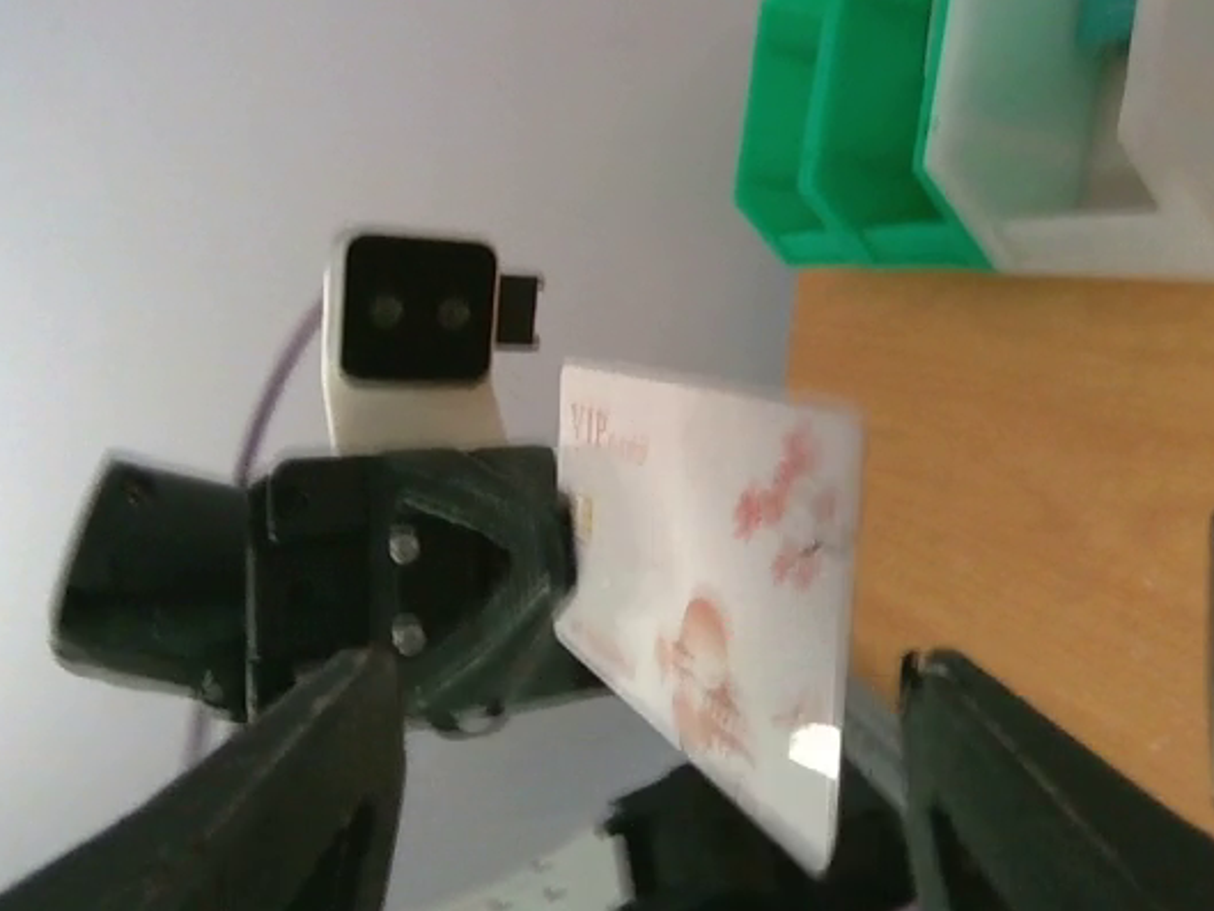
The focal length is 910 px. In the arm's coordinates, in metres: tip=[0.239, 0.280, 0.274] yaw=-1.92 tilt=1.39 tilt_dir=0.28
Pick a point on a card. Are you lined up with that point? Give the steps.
Card: pixel (714, 496)
Where the gripper would land, going straight down: (835, 704)
Gap right in the picture ≈ -0.015 m
Gap up in the picture ≈ 0.029 m
Picture right, in the arm's axes = (cos(yaw), sin(yaw)) = (cos(-1.92), sin(-1.92)) = (-0.342, -0.940)
Picture up, in the arm's axes = (-sin(yaw), cos(yaw)) = (0.940, -0.342)
Move = gap right × picture right + gap up × picture up = -0.015 × (-0.342, -0.940) + 0.029 × (0.940, -0.342) = (0.032, 0.004) m
Goal = tip + move = (0.239, 0.280) + (0.032, 0.004) = (0.271, 0.284) m
Distance to move = √(0.032² + 0.004²) = 0.032 m
Lined up (within 0.02 m)? 0.032 ≥ 0.02, so no
